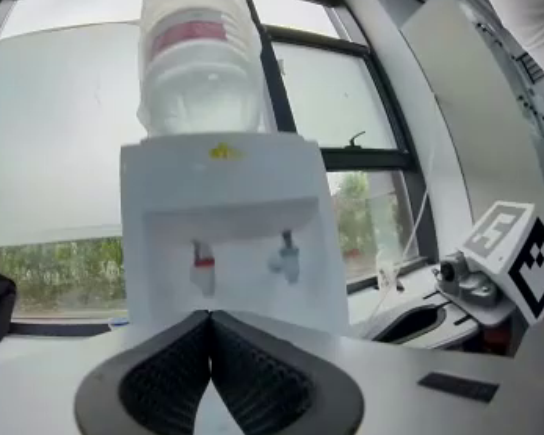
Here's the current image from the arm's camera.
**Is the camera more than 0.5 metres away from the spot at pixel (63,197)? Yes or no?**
Yes

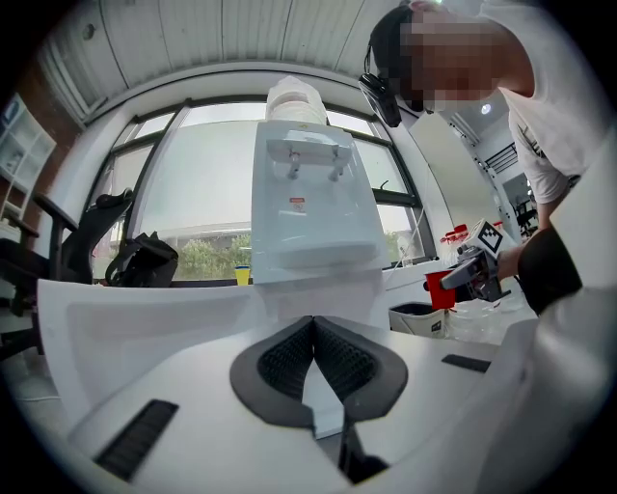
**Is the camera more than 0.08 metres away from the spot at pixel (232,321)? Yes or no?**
Yes

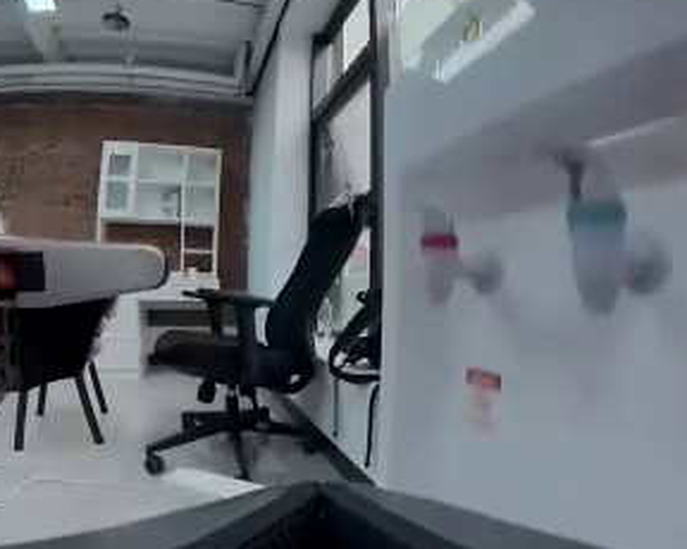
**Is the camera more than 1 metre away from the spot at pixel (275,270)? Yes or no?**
Yes

